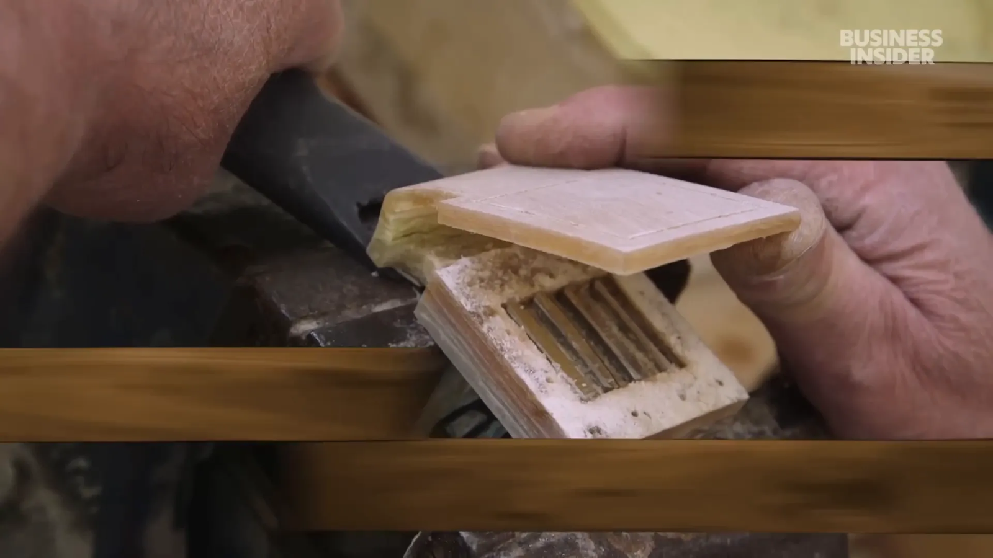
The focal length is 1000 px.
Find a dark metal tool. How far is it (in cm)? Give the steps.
Pixel: (321, 160)
Endpoints: (249, 110), (380, 204)
Apparent span = √((380 - 249)² + (204 - 110)²) = 161 px
Real span ≈ 4.1 cm
Depth = focal length · real span / apparent span = 1000 · 4.1 / 161 = 25.5 cm
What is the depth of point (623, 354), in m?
0.229
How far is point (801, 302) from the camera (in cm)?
23.6
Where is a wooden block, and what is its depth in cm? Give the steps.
Pixel: (565, 304)
Endpoints: (375, 235), (741, 384)
Apparent span = √((741 - 375)² + (384 - 235)²) = 395 px
Real span ≈ 8.9 cm
Depth = focal length · real span / apparent span = 1000 · 8.9 / 395 = 22.5 cm
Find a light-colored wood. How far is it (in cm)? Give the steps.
Pixel: (602, 214)
Endpoints: (390, 193), (792, 229)
Apparent span = √((792 - 390)² + (229 - 193)²) = 404 px
Real span ≈ 8.6 cm
Depth = focal length · real span / apparent span = 1000 · 8.6 / 404 = 21.3 cm
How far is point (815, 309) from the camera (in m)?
0.238
